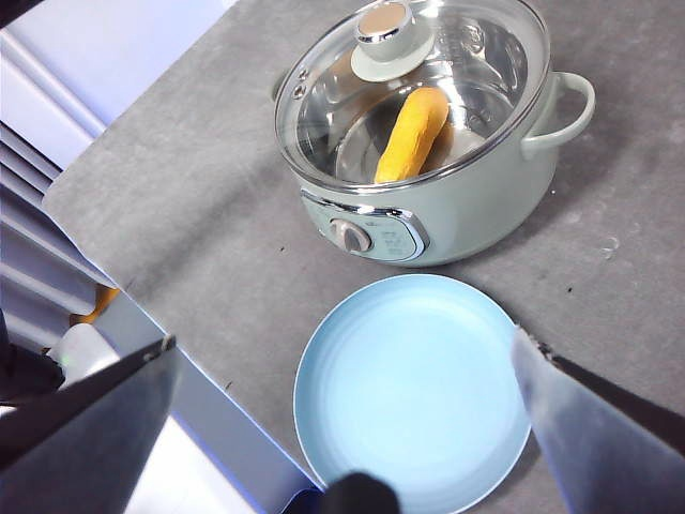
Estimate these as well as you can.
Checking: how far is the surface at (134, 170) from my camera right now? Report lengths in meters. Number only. 0.741
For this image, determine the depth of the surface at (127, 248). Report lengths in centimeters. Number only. 65.2
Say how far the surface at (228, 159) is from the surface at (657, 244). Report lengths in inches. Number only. 20.5
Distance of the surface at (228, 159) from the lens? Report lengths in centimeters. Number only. 67.3
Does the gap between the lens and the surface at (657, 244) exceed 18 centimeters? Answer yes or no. yes
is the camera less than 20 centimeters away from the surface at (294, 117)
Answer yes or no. no
